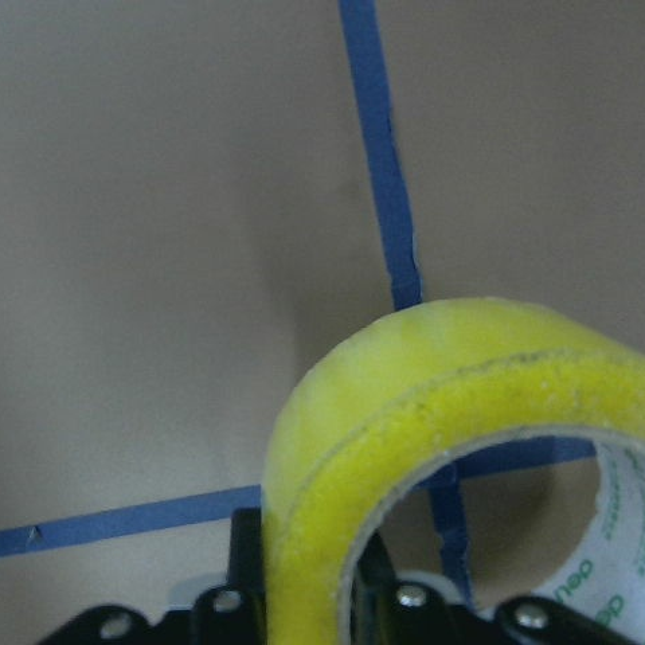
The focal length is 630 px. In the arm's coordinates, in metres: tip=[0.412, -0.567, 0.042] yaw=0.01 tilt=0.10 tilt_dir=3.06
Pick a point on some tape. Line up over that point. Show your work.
Tape: at (446, 379)
Where the gripper would land: (300, 547)
Offset right in the image ≈ 0.029 m
Offset up in the image ≈ 0.050 m
Image right, in the arm's axes = (cos(yaw), sin(yaw)) = (cos(0.01), sin(0.01)) = (1.000, 0.010)
Image up, in the arm's axes = (-sin(yaw), cos(yaw)) = (-0.010, 1.000)
Move = offset right × image right + offset up × image up = 0.029 × (1.000, 0.010) + 0.050 × (-0.010, 1.000) = (0.029, 0.050) m
Goal = tip + move = (0.412, -0.567) + (0.029, 0.050) = (0.441, -0.517) m
Length of the move = √(0.029² + 0.050²) = 0.058 m
Lined up before moving (within 0.02 m)? 0.058 ≥ 0.02, so no
